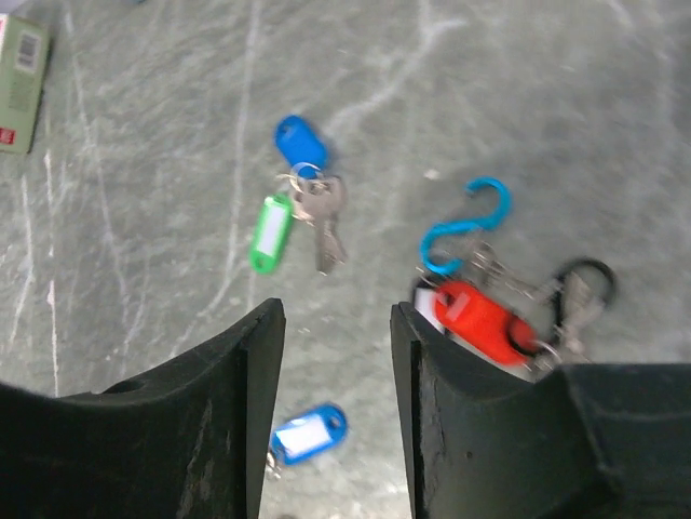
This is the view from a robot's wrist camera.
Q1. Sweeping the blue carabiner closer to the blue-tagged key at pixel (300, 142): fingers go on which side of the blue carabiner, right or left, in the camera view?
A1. right

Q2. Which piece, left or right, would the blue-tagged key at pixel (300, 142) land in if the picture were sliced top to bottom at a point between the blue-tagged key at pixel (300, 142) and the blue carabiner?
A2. left

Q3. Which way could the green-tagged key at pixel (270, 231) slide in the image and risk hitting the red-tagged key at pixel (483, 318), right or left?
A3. right

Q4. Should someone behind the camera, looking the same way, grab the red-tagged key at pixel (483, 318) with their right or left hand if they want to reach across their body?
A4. left

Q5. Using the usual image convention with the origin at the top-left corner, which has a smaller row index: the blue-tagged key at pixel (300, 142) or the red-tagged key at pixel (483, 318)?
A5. the blue-tagged key

